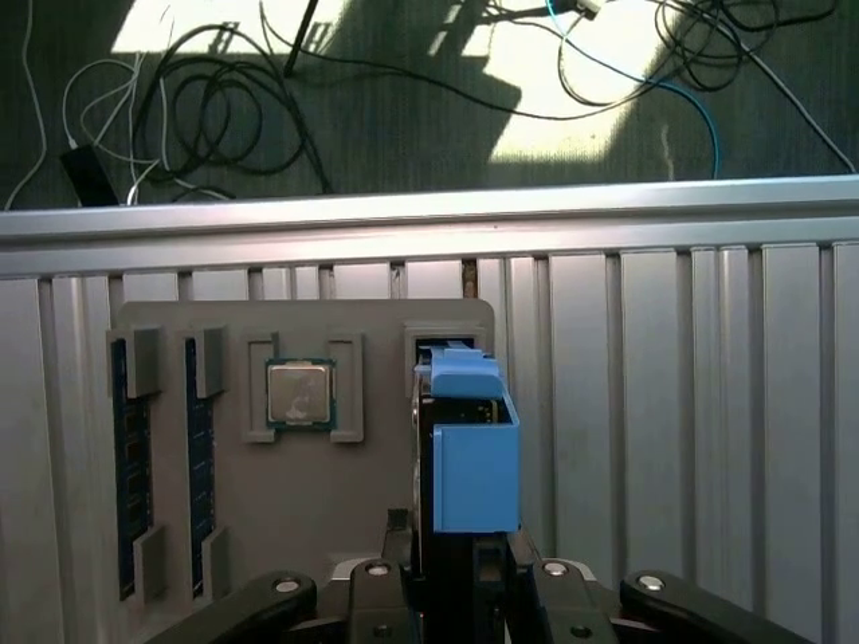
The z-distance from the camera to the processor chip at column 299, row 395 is 28 cm.
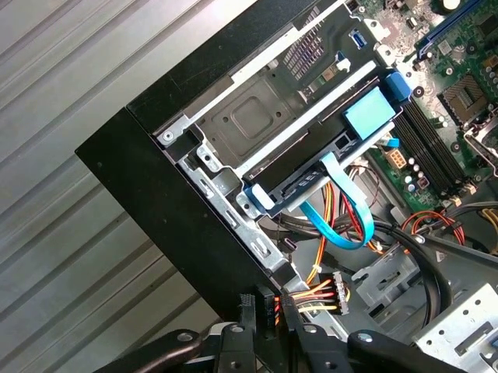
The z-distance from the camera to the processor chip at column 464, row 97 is 33 cm.
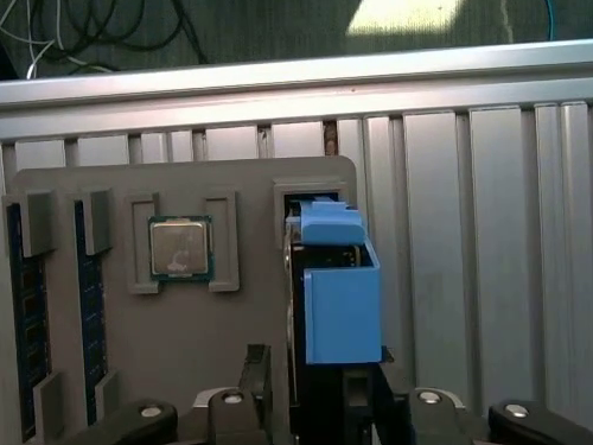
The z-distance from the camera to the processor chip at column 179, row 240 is 27 cm.
